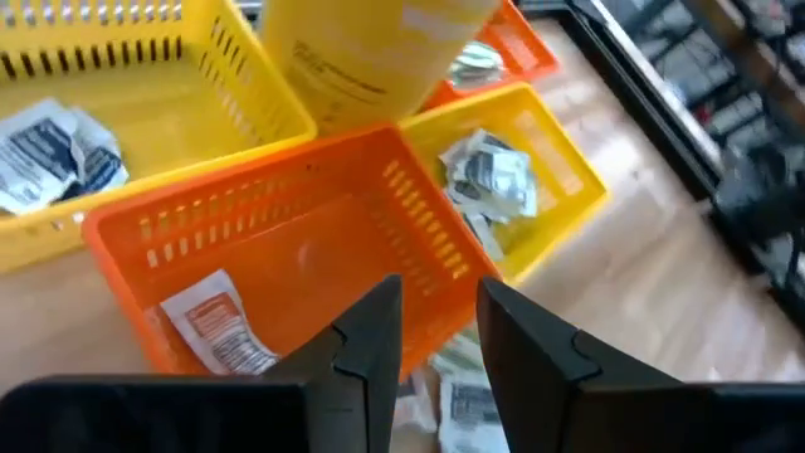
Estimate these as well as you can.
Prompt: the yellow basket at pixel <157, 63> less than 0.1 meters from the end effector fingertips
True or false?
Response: false

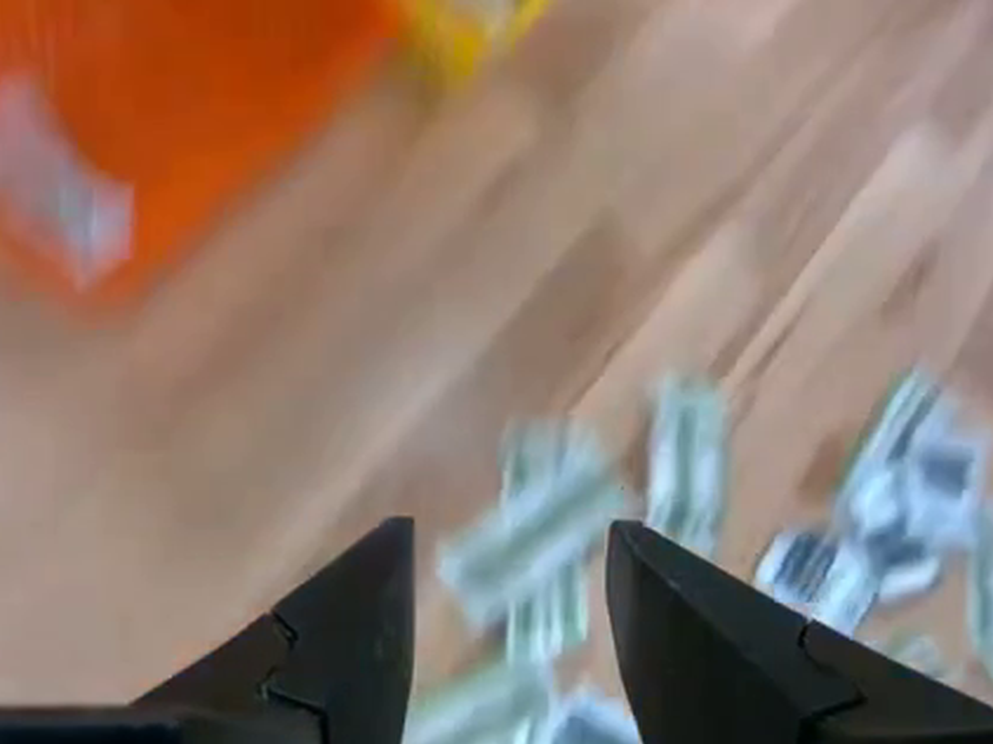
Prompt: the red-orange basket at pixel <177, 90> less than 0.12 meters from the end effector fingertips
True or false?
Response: false

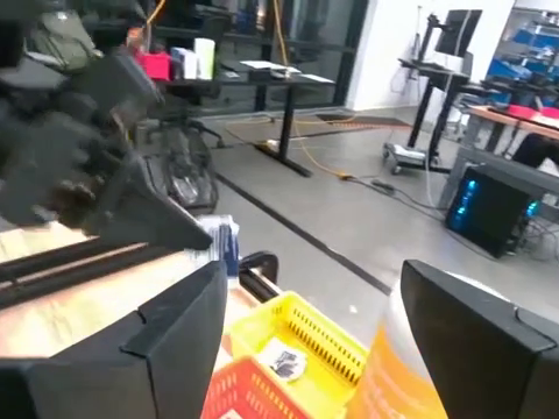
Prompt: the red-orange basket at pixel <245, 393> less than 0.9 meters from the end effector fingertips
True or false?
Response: true

